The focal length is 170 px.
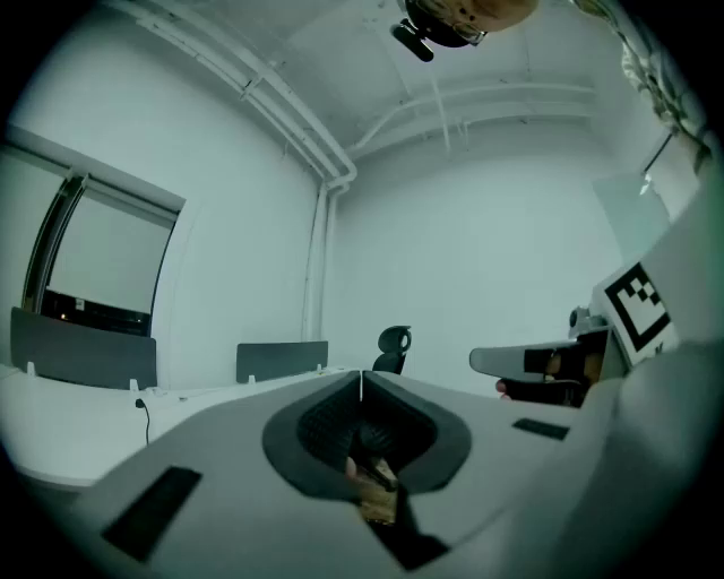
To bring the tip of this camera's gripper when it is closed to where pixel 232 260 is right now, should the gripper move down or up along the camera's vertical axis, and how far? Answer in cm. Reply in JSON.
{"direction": "up", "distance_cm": 23.6}

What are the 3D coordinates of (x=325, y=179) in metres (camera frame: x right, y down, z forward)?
(-0.420, -1.250, 1.715)

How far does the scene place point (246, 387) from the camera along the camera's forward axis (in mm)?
769

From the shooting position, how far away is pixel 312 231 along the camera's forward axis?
63.16 inches

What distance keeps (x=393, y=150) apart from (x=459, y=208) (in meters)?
1.339

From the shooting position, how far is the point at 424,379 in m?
1.256

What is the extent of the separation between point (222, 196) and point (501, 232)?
6.989 ft

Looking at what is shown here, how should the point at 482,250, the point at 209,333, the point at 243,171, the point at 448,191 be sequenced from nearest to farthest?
the point at 209,333
the point at 243,171
the point at 482,250
the point at 448,191

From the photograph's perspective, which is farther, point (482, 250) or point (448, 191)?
point (448, 191)

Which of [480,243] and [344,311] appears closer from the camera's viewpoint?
[480,243]

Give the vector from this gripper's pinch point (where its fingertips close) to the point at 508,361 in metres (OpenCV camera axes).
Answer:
(0.125, 0.012, 0.011)

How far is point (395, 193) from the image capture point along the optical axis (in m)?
1.743

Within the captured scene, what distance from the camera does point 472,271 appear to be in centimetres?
125.7

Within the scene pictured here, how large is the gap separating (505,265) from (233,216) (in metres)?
2.038

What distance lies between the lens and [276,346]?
1.020 m

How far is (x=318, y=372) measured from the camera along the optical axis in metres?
1.257

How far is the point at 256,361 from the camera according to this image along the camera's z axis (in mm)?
887

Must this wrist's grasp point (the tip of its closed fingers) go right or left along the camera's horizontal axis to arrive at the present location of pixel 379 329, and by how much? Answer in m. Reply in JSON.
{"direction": "right", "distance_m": 0.146}

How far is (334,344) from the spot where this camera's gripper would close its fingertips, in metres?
1.647

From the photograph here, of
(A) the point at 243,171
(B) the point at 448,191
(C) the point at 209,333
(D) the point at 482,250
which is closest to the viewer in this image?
(C) the point at 209,333

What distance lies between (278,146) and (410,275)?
1753 millimetres

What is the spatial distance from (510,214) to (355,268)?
1568 mm

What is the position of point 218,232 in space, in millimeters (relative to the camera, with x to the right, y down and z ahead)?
(-881, -352, 841)

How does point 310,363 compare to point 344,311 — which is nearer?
point 310,363

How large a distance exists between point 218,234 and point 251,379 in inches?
35.38

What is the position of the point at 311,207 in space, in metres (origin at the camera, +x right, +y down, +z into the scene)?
(-0.526, -0.853, 1.635)

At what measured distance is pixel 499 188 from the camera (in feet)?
4.031
